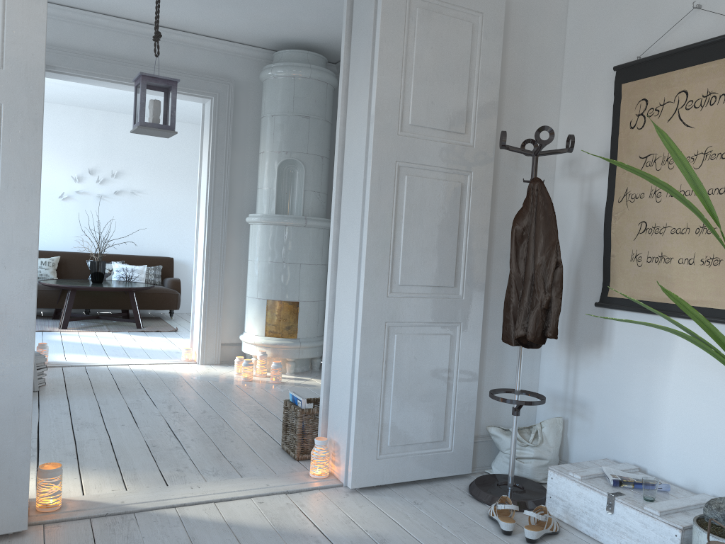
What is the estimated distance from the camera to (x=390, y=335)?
284 centimetres

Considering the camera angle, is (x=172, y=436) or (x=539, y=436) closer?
(x=539, y=436)

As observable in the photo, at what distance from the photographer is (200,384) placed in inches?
187

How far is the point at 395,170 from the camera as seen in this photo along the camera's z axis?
2783mm

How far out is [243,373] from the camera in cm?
497

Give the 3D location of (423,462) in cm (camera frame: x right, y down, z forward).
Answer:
(29, 85, 296)

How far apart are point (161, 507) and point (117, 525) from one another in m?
0.20

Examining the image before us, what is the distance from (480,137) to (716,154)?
3.25ft

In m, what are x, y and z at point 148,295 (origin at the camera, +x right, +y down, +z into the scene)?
(-2.80, 0.16, 8.21)

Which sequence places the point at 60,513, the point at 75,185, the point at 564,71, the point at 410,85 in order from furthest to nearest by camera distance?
the point at 75,185 > the point at 564,71 > the point at 410,85 > the point at 60,513

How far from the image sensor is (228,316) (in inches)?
223

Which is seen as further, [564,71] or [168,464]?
[564,71]

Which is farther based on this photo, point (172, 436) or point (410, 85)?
point (172, 436)

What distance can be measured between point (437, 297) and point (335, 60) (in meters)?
3.57

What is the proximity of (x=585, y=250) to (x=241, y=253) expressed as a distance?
11.1ft

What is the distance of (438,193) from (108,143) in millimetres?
7214

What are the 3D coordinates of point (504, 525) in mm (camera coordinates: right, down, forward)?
(557, 948, 2463)

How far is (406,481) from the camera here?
2926 mm

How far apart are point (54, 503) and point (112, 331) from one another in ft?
16.5

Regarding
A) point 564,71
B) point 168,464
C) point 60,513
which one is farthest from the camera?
point 564,71

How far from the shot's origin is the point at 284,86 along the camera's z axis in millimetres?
5234

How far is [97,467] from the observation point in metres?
2.92

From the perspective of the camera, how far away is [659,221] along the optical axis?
271 cm
